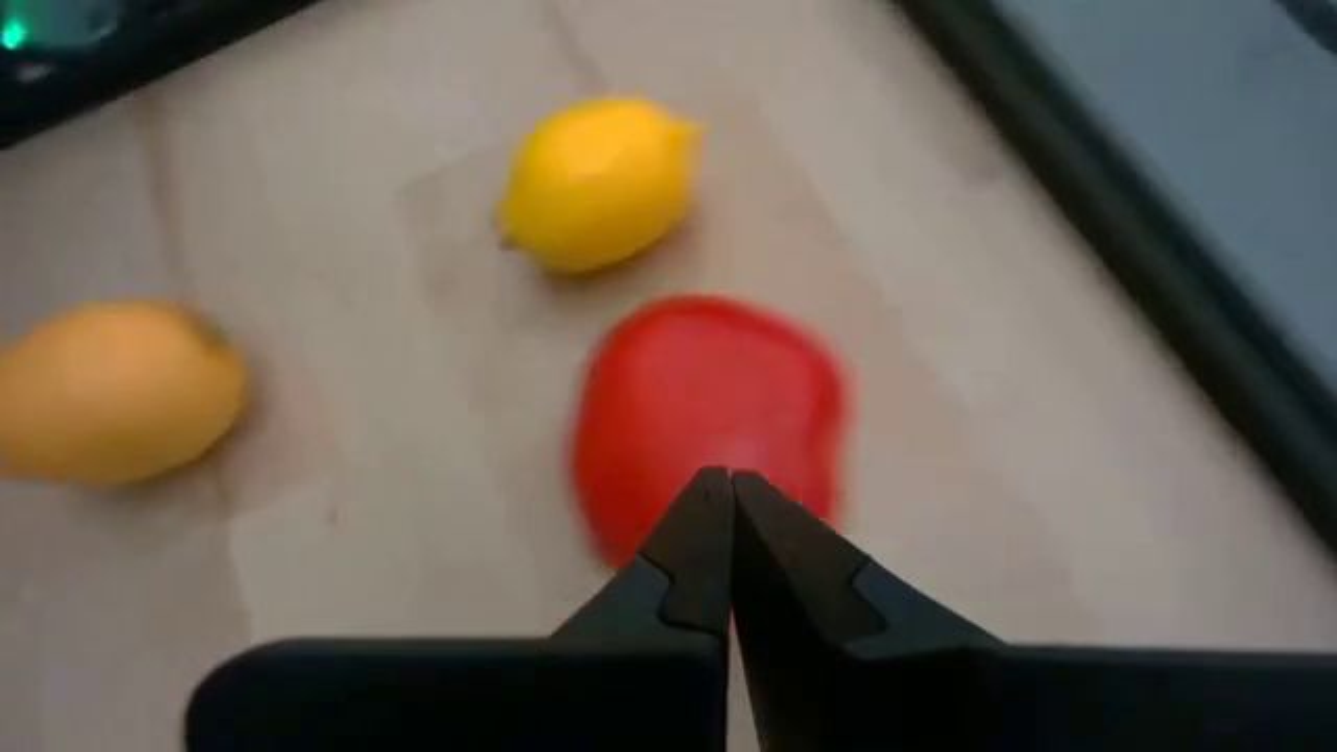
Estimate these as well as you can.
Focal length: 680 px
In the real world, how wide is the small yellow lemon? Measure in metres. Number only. 0.059
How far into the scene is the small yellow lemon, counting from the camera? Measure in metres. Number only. 0.202
